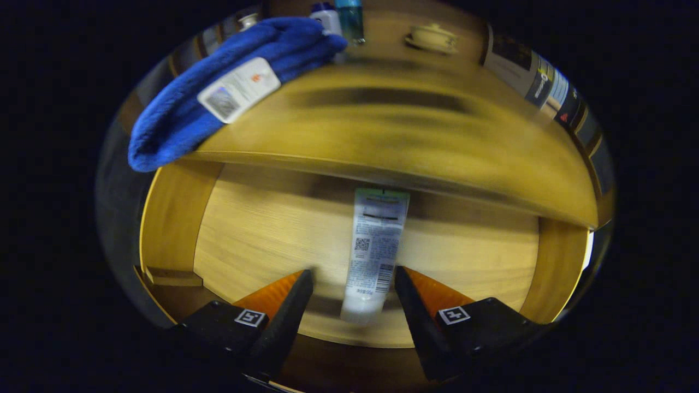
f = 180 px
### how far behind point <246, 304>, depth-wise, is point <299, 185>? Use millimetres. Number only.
95

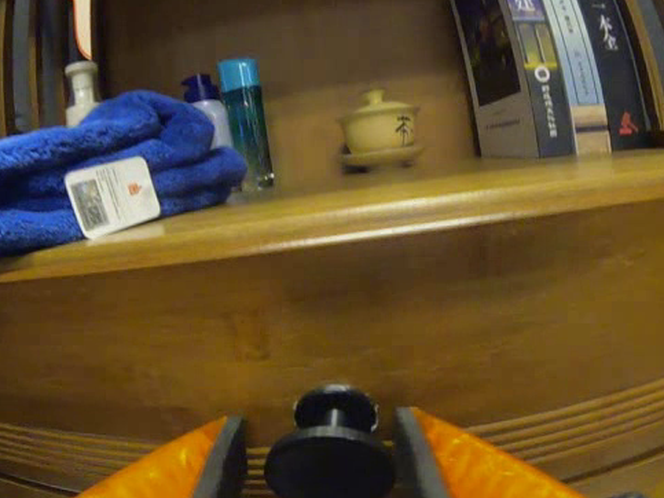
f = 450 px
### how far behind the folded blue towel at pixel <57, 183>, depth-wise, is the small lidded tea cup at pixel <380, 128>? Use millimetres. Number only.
225

